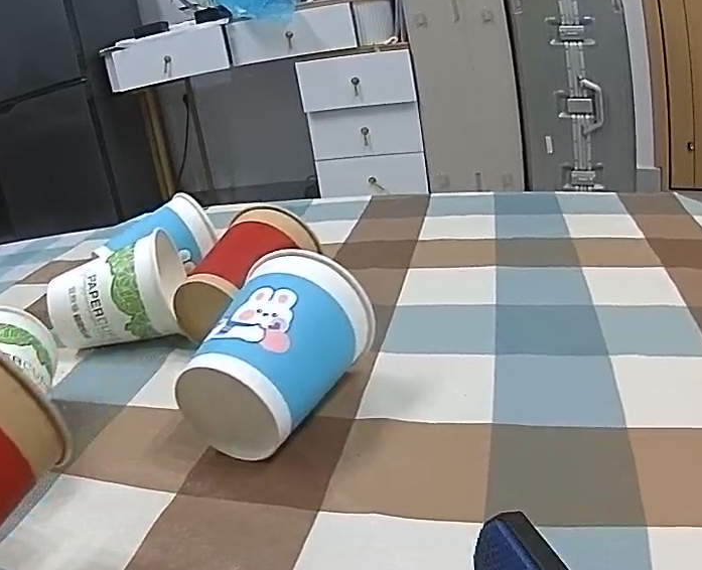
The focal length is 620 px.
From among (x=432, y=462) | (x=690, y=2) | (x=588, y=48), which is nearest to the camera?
(x=432, y=462)

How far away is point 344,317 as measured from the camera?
0.29 m

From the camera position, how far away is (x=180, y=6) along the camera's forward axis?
2.20m

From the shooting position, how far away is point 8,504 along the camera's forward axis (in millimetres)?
150

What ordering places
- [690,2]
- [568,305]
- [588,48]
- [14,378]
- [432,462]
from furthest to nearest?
[690,2], [588,48], [568,305], [432,462], [14,378]

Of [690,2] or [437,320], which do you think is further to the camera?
[690,2]

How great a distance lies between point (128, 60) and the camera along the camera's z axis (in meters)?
1.88

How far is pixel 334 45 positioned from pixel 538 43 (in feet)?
2.00

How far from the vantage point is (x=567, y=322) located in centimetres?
33.6

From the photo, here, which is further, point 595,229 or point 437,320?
point 595,229

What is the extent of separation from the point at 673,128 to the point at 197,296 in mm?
2355

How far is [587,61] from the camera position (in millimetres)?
1625

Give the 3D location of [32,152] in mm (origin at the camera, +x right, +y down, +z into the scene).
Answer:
(-1156, -522, 2047)

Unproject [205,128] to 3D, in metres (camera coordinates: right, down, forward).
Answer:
(-0.563, -0.639, 2.393)

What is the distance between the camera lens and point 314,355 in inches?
10.56

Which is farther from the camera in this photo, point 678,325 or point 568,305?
point 568,305

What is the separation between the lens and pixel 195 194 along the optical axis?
2.49 m

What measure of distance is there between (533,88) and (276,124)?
3.382ft

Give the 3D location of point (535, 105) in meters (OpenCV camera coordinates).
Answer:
(0.556, -0.526, 1.714)

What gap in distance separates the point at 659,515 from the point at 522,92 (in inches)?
66.75

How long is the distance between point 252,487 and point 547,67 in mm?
1710

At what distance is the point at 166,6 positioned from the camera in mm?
2269

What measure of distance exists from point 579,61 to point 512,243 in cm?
142.8
